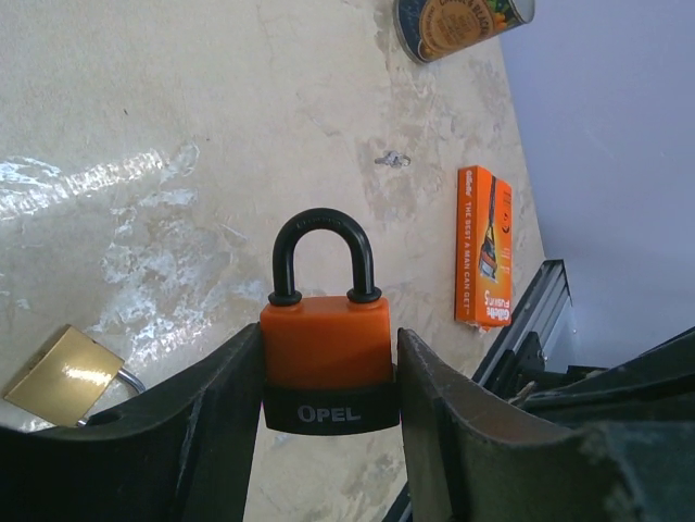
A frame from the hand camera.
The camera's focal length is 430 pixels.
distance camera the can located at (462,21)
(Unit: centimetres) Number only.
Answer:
37.3
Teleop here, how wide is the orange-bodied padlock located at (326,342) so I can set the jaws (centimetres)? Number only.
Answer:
4.1
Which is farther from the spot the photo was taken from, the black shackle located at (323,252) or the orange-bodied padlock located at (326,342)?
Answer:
black shackle
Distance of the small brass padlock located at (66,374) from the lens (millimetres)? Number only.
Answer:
185
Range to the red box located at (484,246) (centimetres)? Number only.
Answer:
48.2
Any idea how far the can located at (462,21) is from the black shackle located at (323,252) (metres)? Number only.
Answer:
0.244
